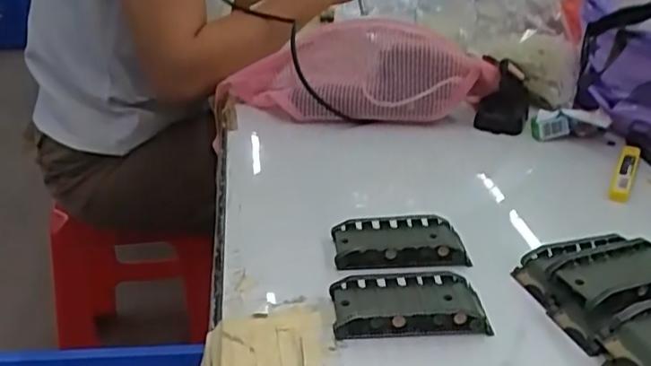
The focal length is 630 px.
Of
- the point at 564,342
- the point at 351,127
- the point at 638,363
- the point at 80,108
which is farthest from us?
the point at 80,108

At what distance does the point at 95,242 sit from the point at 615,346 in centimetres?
94.2

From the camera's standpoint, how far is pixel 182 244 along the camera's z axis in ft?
4.763

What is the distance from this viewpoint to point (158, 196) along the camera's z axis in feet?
3.200

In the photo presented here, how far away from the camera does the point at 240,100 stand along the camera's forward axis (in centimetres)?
75.0

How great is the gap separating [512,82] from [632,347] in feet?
1.260

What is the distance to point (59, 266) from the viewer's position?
1.262 m

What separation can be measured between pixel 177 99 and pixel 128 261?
2.260 feet

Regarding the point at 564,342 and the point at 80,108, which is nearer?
the point at 564,342

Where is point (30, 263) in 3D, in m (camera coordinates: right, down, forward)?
(-0.686, 0.186, 1.466)

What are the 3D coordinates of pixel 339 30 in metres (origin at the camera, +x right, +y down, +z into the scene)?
(0.016, -0.172, 0.710)

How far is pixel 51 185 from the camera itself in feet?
3.243

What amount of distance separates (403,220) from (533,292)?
0.107m

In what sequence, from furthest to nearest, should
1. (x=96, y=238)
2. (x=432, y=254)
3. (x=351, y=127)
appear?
(x=96, y=238)
(x=351, y=127)
(x=432, y=254)

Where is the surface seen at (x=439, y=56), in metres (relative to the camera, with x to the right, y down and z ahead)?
(0.126, -0.139, 0.693)

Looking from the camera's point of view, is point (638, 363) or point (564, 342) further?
point (564, 342)

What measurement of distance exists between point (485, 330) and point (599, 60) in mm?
420

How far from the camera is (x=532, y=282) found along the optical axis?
0.434 meters

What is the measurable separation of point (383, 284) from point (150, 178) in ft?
2.040

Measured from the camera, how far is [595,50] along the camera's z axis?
68.3 centimetres

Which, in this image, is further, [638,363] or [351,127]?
[351,127]

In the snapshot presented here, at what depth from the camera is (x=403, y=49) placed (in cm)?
70.7

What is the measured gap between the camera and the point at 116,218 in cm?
102.5
